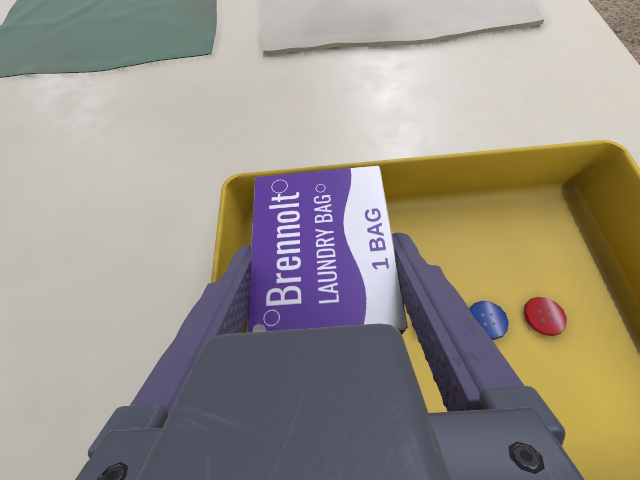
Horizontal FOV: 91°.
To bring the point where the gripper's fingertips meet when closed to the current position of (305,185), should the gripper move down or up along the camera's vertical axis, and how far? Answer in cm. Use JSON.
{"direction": "up", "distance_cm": 3.5}

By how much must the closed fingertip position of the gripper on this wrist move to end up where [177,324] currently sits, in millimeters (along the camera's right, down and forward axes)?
(-102, 52, 53)

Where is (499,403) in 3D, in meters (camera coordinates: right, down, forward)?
(0.038, 0.035, 0.068)

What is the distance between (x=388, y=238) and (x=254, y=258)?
6.3cm

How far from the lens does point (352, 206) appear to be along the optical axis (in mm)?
156

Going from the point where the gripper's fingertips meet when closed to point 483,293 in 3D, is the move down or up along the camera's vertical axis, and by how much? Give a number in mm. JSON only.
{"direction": "down", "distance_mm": 28}

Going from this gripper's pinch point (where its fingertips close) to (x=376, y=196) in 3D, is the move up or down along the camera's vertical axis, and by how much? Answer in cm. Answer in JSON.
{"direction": "up", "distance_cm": 2.9}

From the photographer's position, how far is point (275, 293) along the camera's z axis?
0.139m

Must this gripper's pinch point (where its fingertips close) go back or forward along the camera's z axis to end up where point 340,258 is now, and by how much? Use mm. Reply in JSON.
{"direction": "back", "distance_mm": 25}

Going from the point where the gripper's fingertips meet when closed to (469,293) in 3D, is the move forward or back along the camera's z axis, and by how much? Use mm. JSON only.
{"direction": "forward", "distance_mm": 42}

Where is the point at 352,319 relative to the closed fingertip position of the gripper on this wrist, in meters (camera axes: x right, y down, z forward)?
(0.012, 0.026, -0.038)

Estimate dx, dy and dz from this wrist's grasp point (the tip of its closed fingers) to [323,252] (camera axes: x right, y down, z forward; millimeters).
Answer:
(0, -1, -23)

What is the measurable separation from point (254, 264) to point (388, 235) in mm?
63

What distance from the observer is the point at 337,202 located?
157 mm

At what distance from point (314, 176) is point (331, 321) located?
0.076m

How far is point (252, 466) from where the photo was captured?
0.102ft

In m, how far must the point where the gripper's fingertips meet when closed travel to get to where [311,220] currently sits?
0.023

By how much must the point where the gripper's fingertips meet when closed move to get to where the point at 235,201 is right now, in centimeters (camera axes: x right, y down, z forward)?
(-6.2, -3.5, 5.7)

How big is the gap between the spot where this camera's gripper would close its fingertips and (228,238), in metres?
0.072

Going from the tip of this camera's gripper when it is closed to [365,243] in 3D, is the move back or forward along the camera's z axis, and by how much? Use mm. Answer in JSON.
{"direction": "back", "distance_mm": 22}
